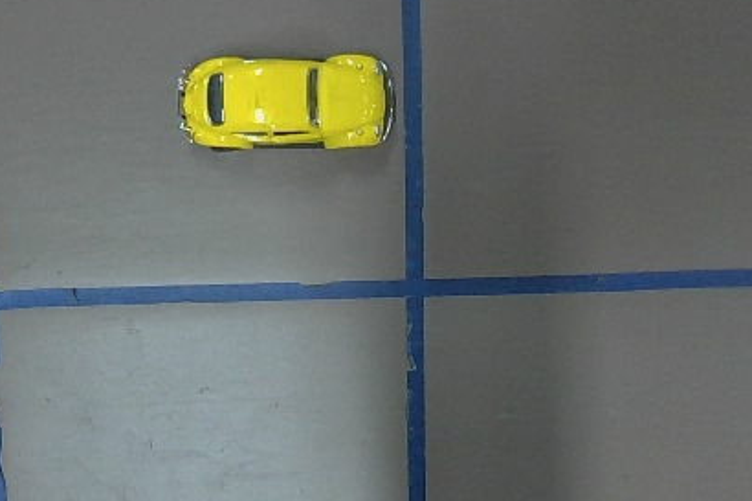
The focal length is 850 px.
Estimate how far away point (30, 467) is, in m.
0.491
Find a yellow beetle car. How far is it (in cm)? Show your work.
Position in the image: (235, 103)
Opposite edges: (178, 103), (393, 100)
Span in pixels = √((393 − 178)² + (103 − 100)²) = 215 px
Physical span ≈ 11.3 cm
Depth = focal length × physical span ÷ span in pixels = 850 × 11.3 ÷ 215 = 44.7 cm
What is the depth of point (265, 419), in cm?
48.5
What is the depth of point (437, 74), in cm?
46.1
